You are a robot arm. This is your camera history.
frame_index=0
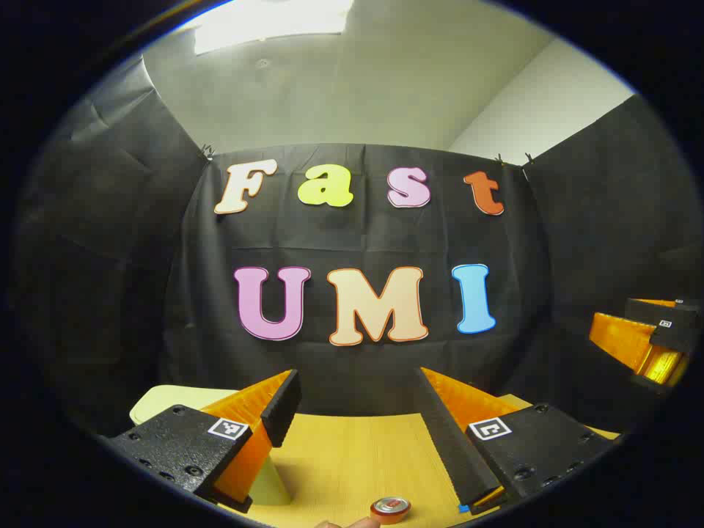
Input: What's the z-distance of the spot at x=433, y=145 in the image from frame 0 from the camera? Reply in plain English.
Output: The photo places the spot at x=433, y=145 in the image from frame 0 at a depth of 2.098 meters.
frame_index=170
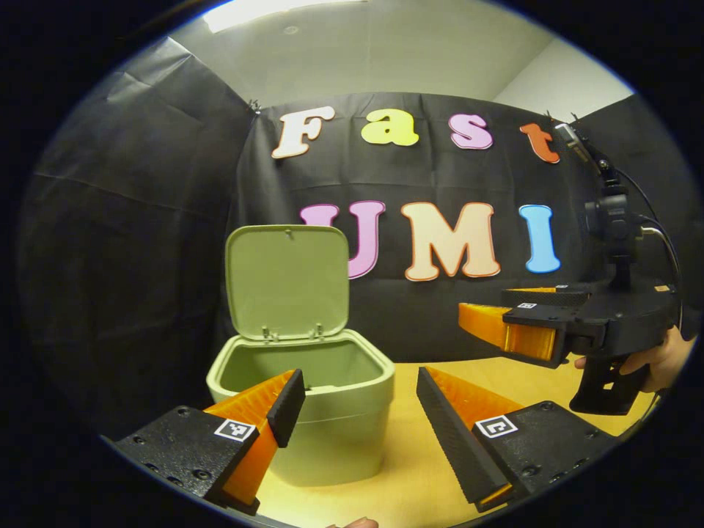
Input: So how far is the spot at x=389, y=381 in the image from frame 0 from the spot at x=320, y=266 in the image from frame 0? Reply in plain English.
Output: In the real scene, the spot at x=389, y=381 in the image from frame 0 and the spot at x=320, y=266 in the image from frame 0 are separated by 0.504 meters, point to point.
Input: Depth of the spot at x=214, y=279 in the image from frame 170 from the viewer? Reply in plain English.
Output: From the lens, the spot at x=214, y=279 in the image from frame 170 is about 0.746 meters away.
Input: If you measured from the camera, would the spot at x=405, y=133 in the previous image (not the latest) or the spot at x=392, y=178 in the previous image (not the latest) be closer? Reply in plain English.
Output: Between the spot at x=405, y=133 in the previous image (not the latest) and the spot at x=392, y=178 in the previous image (not the latest), the one closer to the camera is the spot at x=392, y=178 in the previous image (not the latest).
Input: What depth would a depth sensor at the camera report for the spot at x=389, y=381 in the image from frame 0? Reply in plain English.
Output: Measured from the camera, the spot at x=389, y=381 in the image from frame 0 is 0.679 meters away.
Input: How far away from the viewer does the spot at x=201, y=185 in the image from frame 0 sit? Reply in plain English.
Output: Along the camera's viewing axis, the spot at x=201, y=185 in the image from frame 0 is 0.878 meters out.
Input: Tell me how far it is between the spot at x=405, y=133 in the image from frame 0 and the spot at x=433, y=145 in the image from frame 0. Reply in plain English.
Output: Taking depth into account, the spot at x=405, y=133 in the image from frame 0 and the spot at x=433, y=145 in the image from frame 0 are 0.346 meters apart.
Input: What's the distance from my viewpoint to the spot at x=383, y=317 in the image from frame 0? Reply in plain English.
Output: In camera coordinates, the spot at x=383, y=317 in the image from frame 0 has a depth of 0.725 meters.
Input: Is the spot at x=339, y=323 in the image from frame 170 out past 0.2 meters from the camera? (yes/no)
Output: Yes.
